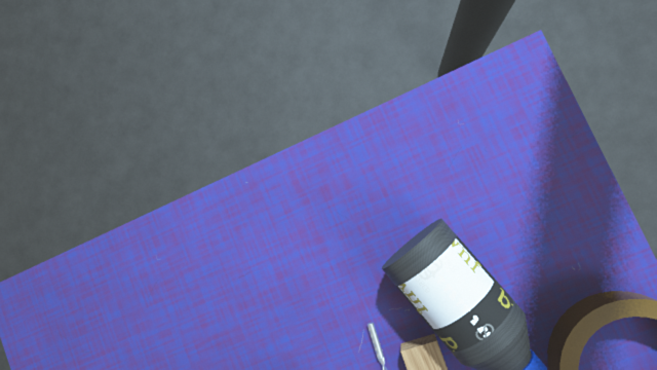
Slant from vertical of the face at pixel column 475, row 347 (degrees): 67°
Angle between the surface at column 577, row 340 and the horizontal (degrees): 0°
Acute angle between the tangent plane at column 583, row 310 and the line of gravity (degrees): 1°
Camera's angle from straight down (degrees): 10°
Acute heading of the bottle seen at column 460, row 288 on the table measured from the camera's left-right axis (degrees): 50°
